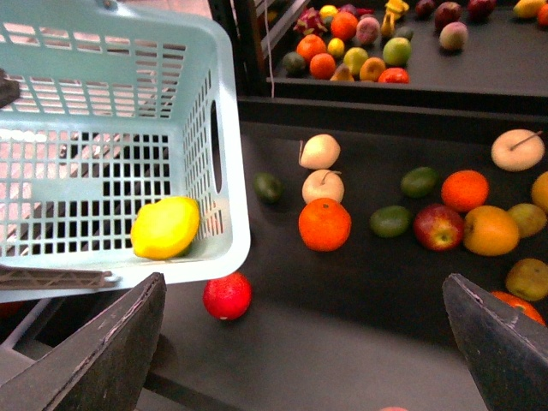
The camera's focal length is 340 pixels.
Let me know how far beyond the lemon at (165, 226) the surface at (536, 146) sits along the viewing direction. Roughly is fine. With the lemon at (165, 226) set to zero depth, the surface at (536, 146) sits at 9 inches.
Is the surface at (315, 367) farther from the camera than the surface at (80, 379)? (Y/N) Y
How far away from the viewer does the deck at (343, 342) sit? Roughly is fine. The range from the camera to the deck at (343, 342) is 21 inches.
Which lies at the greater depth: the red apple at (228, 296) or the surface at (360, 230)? In terms of distance to the camera, between the red apple at (228, 296) and the surface at (360, 230) the larger belongs to the surface at (360, 230).
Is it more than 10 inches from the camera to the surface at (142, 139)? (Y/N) Y
